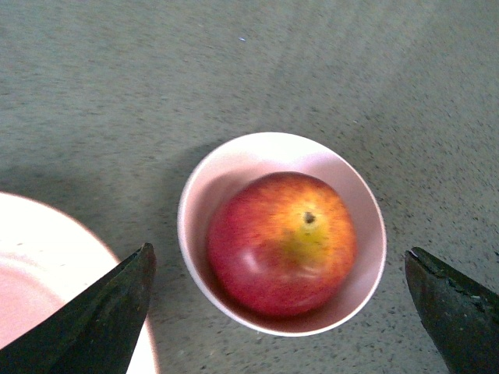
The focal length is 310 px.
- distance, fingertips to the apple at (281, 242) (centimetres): 3.7
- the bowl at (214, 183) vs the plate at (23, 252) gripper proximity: bowl
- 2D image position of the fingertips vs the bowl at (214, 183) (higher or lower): lower
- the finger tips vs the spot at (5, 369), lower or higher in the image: higher
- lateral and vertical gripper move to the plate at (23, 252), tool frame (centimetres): 13.5 left, 4.6 down
